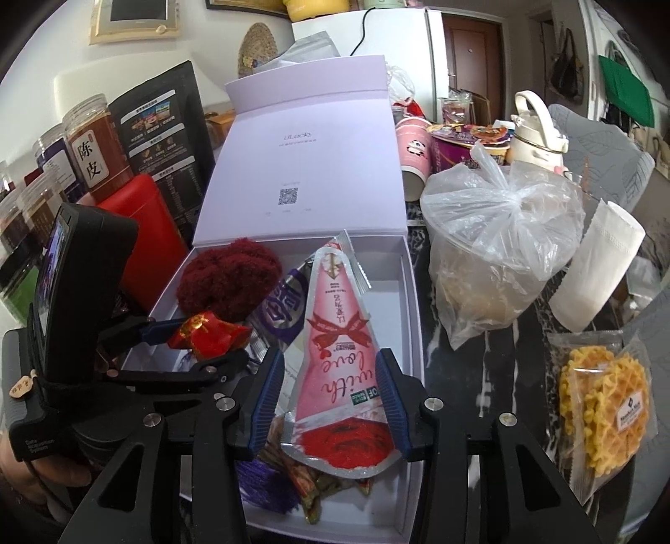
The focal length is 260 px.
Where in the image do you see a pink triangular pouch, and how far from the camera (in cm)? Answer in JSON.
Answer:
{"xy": [335, 335], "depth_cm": 14.9}

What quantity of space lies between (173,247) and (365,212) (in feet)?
0.70

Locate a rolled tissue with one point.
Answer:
[595,272]

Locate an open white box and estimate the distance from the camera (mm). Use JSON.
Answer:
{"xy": [413, 293], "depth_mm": 173}

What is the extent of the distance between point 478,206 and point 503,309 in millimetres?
78

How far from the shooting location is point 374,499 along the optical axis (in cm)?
12.2

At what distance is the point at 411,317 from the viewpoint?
0.17m

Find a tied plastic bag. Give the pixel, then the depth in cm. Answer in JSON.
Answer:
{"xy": [498, 243], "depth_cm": 14.4}

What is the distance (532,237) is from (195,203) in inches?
14.54

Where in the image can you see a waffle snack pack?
[603,402]

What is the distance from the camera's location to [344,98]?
27.0 cm

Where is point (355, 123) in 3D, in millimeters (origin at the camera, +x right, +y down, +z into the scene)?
(29, -186, 252)

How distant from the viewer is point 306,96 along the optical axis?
28.2cm

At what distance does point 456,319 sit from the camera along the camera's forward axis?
0.19 meters

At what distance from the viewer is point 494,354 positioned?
180 millimetres

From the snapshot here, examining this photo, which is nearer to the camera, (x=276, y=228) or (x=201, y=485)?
(x=201, y=485)

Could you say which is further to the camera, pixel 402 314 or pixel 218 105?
pixel 218 105

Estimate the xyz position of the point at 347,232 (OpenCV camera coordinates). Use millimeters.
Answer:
(15, -46, 220)

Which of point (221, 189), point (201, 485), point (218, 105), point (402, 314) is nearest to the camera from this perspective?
point (201, 485)

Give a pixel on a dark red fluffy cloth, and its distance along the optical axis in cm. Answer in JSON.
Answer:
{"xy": [228, 280], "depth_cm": 21.6}

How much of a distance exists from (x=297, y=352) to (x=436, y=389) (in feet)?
0.36

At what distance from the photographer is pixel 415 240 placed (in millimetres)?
295

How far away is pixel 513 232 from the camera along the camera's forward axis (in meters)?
0.14
